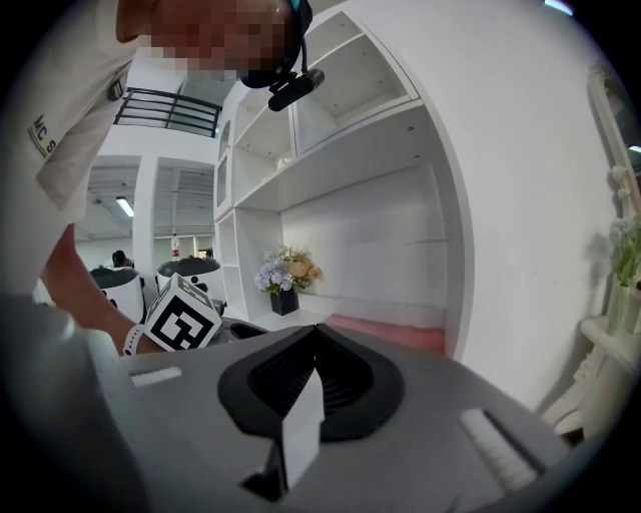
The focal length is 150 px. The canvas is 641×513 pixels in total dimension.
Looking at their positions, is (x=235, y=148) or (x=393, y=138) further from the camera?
(x=235, y=148)

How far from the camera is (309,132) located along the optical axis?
1.144 ft

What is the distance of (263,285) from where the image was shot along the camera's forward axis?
1.773 feet

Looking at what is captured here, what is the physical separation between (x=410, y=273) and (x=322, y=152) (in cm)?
39.9

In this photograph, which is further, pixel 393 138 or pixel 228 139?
pixel 228 139

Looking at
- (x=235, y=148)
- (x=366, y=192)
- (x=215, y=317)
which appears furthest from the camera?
(x=235, y=148)

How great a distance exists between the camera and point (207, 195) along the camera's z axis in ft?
8.45

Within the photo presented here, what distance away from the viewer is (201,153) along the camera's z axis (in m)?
1.44

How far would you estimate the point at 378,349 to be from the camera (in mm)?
74

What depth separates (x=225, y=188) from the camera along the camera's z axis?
1.982 ft

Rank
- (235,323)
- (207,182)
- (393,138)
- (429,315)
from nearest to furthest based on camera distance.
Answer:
1. (235,323)
2. (393,138)
3. (429,315)
4. (207,182)

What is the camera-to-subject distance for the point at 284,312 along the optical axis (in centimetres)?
63.2

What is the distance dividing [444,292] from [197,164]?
8.506ft

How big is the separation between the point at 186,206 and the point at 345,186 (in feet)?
13.25

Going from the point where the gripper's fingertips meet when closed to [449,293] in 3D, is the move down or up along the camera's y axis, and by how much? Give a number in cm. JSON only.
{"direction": "down", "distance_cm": 4.2}

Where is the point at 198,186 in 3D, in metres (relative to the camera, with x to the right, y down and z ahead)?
(-2.125, -1.187, 2.102)

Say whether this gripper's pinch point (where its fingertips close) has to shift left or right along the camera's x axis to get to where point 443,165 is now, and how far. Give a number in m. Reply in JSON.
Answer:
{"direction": "right", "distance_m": 0.213}

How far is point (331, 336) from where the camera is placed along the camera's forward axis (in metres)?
0.09

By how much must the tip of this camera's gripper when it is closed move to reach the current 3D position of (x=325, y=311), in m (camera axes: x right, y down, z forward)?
(0.028, 0.181, 0.494)

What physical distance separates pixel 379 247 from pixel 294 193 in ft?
1.17

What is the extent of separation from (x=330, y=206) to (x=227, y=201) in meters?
0.44

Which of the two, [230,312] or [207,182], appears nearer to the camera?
[230,312]

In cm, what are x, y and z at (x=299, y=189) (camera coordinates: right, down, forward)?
(-7.0, -22.6, 50.2)

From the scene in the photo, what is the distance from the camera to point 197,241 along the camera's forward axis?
5004 millimetres

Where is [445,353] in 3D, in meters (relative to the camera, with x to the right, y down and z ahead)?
(0.278, 0.219, 0.242)

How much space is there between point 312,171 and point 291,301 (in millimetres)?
532

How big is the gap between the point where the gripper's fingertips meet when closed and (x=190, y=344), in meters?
0.13
